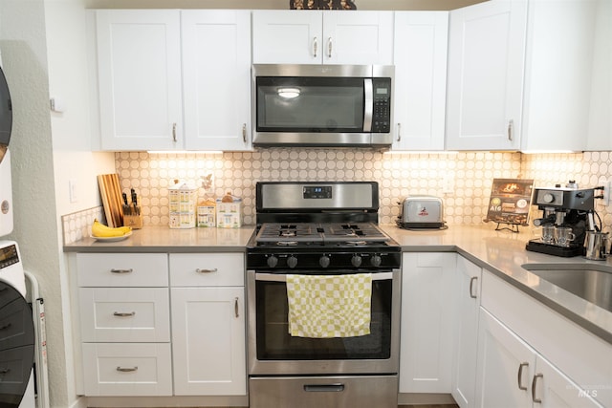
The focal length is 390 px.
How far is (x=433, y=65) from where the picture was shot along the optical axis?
2.29 metres

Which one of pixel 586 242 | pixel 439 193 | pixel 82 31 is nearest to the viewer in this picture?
pixel 586 242

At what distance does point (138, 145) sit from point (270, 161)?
31.9 inches

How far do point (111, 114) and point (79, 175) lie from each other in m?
0.40

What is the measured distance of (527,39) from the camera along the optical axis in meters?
2.00

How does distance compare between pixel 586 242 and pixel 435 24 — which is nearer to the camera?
pixel 586 242

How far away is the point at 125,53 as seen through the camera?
2236 mm

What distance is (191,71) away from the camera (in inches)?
88.9

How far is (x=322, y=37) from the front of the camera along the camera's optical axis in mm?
2252

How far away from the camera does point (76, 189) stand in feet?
6.95

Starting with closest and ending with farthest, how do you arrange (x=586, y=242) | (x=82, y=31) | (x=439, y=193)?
(x=586, y=242)
(x=82, y=31)
(x=439, y=193)

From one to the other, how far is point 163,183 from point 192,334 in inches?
41.1

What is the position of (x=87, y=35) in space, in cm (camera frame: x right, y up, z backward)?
(-123, 95, -222)

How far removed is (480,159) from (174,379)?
7.57 feet

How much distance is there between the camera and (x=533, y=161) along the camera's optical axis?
2.50 meters

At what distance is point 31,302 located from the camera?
195 centimetres

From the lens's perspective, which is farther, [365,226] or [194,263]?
[365,226]

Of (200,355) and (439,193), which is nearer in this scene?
(200,355)

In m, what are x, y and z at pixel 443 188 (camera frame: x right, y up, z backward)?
(0.93, 0.10, -2.66)

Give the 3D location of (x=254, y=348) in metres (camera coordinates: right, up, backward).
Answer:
(-0.27, -0.75, -2.06)

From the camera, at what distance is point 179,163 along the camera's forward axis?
8.54 ft

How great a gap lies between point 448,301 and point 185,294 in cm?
139

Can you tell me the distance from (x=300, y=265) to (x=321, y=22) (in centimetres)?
137
